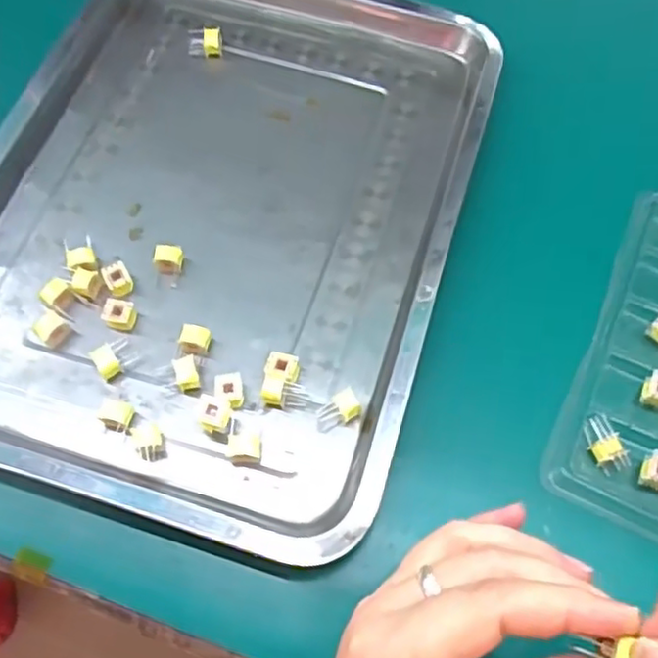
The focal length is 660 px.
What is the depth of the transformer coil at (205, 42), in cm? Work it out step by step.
Edge pixels: (188, 43), (222, 43)
Real size ≈ 2.4 cm
Size in pixels = 222 − 188 = 34 px
Depth = focal length × real size ÷ size in pixels = 660 × 2.4 ÷ 34 = 46.6 cm
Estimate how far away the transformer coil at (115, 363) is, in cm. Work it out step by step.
Edge pixels: (96, 371), (130, 345)
Real size ≈ 2.4 cm
Size in pixels = √((130 − 96)² + (371 − 345)²) = 43 px
Depth = focal length × real size ÷ size in pixels = 660 × 2.4 ÷ 43 = 36.8 cm
